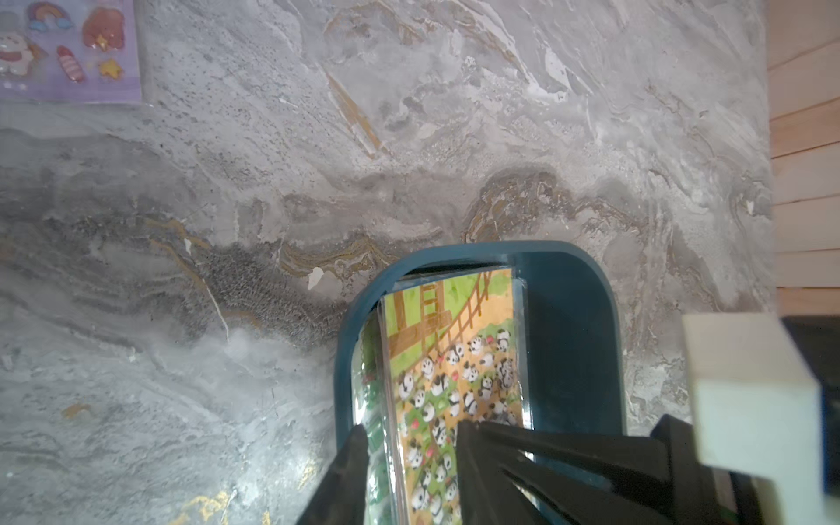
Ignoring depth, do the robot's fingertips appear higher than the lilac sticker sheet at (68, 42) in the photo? no
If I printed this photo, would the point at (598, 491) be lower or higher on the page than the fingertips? lower
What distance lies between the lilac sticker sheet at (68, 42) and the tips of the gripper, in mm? 211
